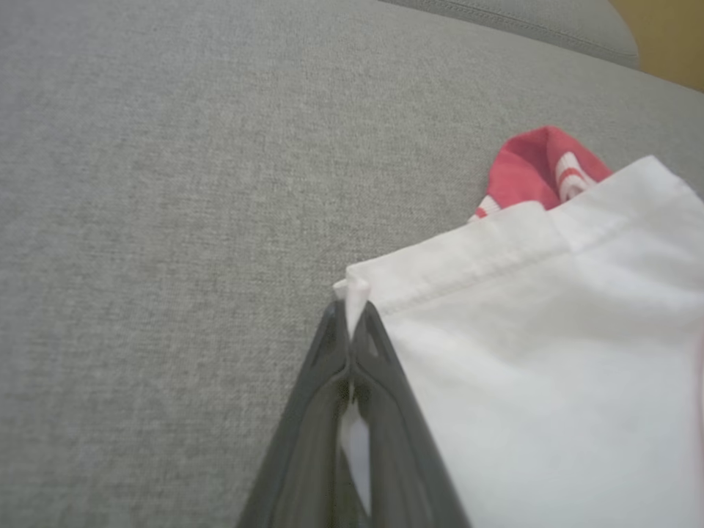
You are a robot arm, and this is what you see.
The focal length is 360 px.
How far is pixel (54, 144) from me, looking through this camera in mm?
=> roughly 113 mm
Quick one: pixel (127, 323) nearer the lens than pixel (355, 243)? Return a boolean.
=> true
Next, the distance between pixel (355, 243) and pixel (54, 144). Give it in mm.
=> roughly 102 mm
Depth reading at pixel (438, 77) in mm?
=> roughly 187 mm
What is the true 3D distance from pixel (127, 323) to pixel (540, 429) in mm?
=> roughly 111 mm
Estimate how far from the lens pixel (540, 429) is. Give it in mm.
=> roughly 92 mm
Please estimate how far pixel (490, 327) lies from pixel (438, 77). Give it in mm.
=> roughly 142 mm
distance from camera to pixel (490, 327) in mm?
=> roughly 104 mm
